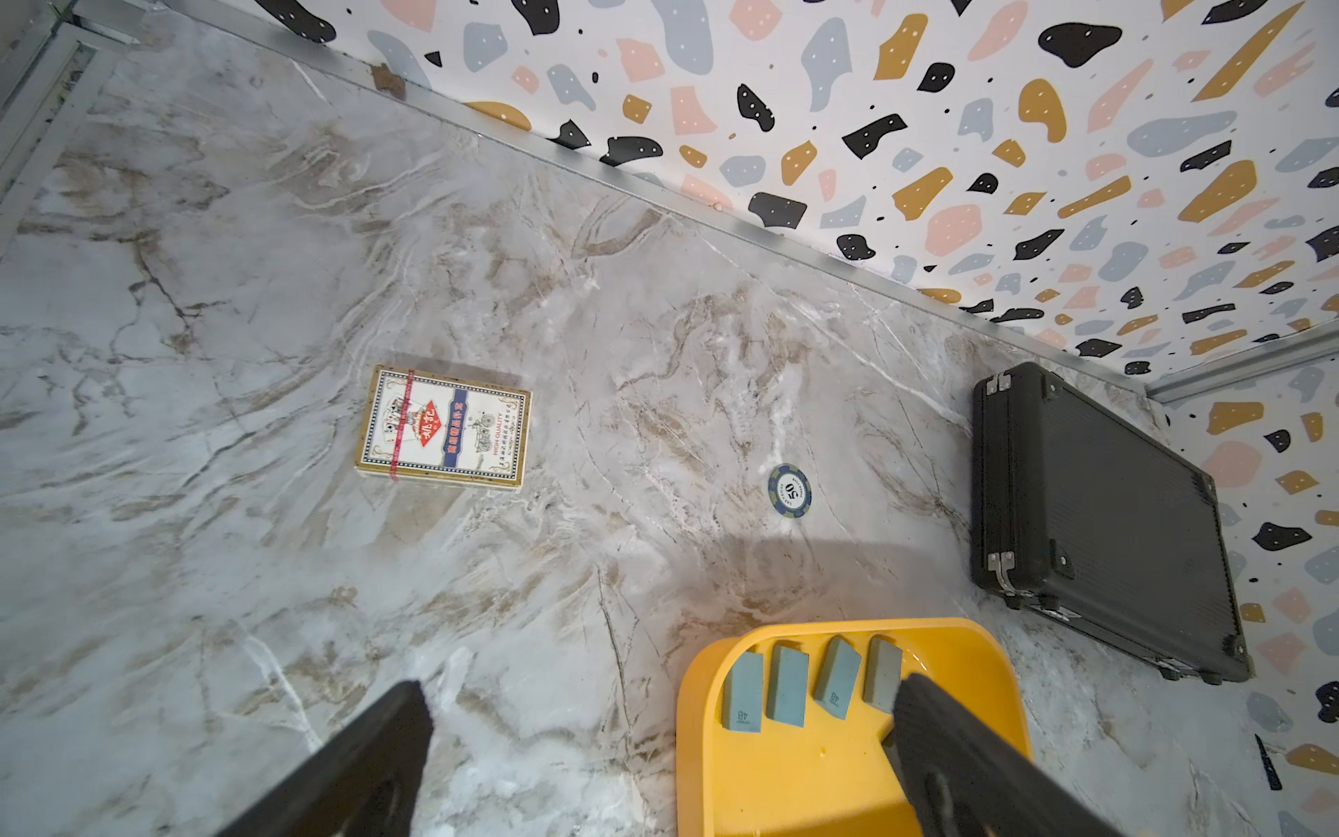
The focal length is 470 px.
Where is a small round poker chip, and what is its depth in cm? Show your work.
Position in the image: (788, 483)
Opposite edges: (777, 466), (801, 515)
Apparent size = √((801 - 777)² + (515 - 466)²) = 55 px
True size ≈ 4.1 cm
Depth = focal length · true size / apparent size = 470 · 4.1 / 55 = 35.0 cm
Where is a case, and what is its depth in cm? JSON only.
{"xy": [1095, 513], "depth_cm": 41.5}
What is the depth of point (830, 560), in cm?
37.2
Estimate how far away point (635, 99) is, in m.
0.369
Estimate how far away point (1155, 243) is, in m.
0.457
